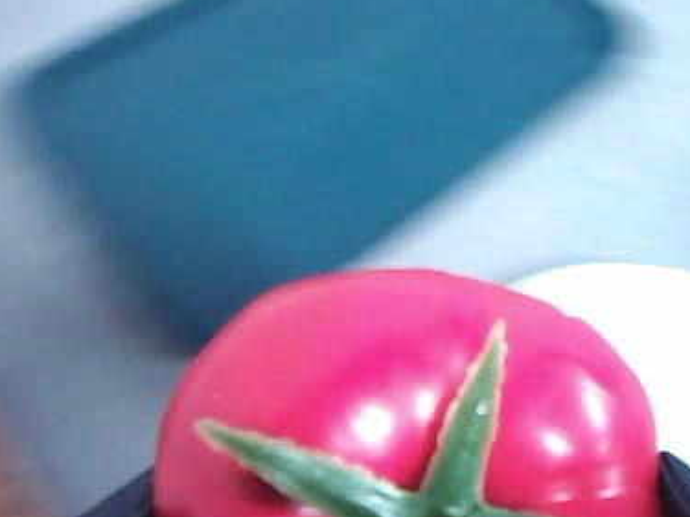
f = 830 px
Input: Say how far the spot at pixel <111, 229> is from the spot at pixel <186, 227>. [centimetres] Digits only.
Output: 3
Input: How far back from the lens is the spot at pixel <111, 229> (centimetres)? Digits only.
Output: 36
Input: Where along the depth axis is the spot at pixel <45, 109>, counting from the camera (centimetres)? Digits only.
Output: 38
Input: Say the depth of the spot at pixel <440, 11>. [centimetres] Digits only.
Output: 42
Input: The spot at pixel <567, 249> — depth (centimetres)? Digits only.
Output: 37
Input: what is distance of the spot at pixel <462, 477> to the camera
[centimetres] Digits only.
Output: 10
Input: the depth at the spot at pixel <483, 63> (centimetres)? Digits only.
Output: 41
